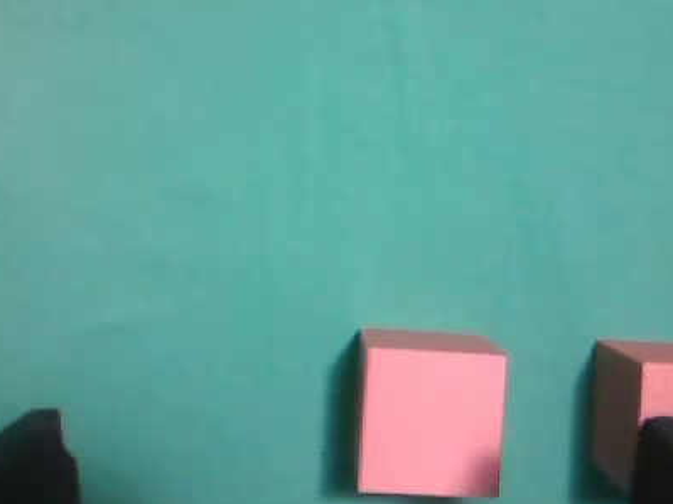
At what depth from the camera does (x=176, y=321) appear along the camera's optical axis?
200 mm

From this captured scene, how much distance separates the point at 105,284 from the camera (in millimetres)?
200

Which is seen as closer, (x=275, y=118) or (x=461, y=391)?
(x=461, y=391)

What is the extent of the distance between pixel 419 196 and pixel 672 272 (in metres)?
0.064

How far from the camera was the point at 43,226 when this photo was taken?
0.199 m

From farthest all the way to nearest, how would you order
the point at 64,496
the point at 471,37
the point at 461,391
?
the point at 471,37 → the point at 461,391 → the point at 64,496

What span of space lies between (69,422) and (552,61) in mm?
145

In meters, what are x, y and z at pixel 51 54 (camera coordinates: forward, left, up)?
(0.198, 0.068, 0.047)

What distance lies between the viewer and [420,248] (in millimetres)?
200

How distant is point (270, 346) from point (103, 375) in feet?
0.131

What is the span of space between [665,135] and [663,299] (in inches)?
1.57

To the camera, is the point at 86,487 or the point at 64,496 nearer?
the point at 64,496

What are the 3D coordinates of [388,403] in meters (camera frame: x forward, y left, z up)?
(0.172, -0.011, -0.031)

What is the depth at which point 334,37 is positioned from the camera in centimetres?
19.9

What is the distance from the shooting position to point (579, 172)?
200mm

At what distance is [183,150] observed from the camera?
199 millimetres

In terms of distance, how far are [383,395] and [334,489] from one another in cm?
4.2

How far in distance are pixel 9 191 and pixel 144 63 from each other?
0.144ft

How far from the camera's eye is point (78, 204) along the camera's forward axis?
19.9cm

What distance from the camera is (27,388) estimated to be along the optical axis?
200 mm

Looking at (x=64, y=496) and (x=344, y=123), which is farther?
(x=344, y=123)

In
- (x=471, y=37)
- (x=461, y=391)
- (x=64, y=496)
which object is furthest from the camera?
(x=471, y=37)

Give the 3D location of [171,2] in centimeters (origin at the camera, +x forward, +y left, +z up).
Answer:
(19.8, 4.0, 6.0)
